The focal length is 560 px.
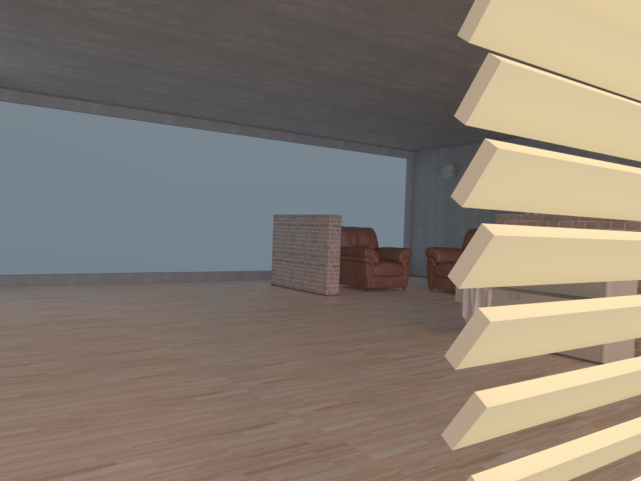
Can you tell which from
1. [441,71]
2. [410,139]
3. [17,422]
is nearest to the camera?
[17,422]

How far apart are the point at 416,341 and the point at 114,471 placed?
2.91m

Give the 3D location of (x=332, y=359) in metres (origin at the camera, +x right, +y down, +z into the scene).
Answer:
(0.08, 0.79, 3.69)

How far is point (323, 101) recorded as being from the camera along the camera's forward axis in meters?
6.96

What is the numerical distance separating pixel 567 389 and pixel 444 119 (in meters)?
7.75

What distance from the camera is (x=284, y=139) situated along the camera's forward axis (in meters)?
9.31

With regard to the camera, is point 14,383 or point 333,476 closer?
point 333,476

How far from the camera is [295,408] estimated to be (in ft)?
8.75

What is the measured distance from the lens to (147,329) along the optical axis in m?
4.52

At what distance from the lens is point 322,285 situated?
726 cm

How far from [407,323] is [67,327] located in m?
2.97

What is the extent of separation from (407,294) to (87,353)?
499 cm

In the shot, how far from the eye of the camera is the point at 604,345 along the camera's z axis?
3783 millimetres

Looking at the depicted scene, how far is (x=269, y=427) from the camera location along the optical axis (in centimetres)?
240

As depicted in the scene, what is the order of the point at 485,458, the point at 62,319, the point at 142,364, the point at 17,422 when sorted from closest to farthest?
the point at 485,458 → the point at 17,422 → the point at 142,364 → the point at 62,319

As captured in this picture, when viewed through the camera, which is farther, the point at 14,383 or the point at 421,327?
the point at 421,327

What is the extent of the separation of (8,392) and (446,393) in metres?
2.24

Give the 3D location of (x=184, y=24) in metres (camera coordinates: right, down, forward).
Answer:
(-1.10, -1.74, 4.47)

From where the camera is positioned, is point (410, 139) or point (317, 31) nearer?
point (317, 31)

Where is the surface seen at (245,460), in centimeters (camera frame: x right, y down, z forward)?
(-28, 81, 205)

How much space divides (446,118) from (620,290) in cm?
442

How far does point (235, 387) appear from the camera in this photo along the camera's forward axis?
2964mm

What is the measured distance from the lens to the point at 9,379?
298cm
